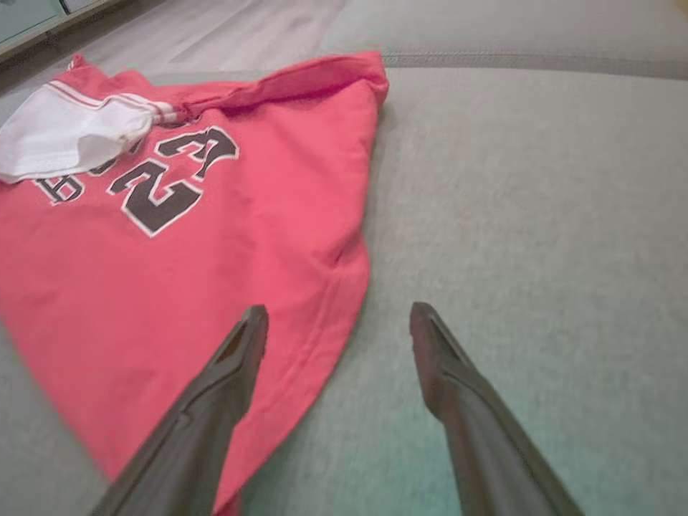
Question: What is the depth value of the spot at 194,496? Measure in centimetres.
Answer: 5.7

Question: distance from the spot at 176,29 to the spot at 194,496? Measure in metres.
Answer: 2.462

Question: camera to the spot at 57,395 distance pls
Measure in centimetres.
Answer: 14.7

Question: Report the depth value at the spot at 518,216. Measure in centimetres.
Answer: 19.0

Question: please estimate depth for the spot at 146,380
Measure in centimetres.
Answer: 14.5

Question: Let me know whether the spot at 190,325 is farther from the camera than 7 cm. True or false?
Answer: true

